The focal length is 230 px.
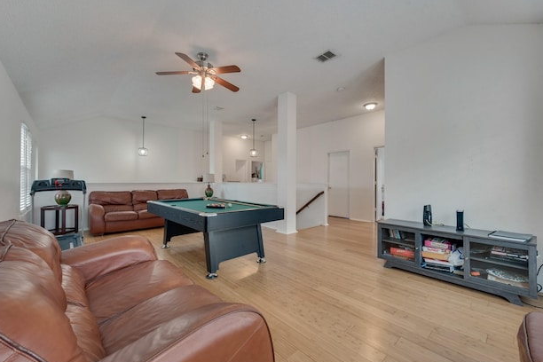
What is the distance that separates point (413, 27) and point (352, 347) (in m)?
3.45

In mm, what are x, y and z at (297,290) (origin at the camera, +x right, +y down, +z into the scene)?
(262, 1117, 2389)

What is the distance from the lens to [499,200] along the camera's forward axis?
8.67 ft

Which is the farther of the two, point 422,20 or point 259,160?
point 259,160

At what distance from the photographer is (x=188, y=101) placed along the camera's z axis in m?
5.33

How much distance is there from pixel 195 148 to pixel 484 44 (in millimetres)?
7665

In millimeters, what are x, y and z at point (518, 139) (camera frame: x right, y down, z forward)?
(2621, -438, 2545)

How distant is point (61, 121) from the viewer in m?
5.52

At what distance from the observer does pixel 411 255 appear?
2.88 metres

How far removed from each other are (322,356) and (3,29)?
11.7 feet

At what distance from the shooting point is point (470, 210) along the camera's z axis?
2.81 m

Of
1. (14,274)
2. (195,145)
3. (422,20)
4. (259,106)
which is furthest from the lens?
(195,145)

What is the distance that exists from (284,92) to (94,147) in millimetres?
5562

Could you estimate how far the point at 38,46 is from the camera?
90.0 inches

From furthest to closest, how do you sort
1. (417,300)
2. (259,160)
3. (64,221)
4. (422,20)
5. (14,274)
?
1. (259,160)
2. (64,221)
3. (422,20)
4. (417,300)
5. (14,274)

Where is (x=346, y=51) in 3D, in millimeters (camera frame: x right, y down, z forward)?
(1058, -1847, 3353)

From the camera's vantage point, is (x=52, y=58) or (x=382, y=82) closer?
(x=52, y=58)

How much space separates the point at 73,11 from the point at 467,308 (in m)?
4.35

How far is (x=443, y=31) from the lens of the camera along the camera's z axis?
9.77 ft

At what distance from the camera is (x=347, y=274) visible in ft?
9.17

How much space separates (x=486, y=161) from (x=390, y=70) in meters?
1.73

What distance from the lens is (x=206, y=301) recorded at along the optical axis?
125cm

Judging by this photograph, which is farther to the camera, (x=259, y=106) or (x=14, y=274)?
(x=259, y=106)
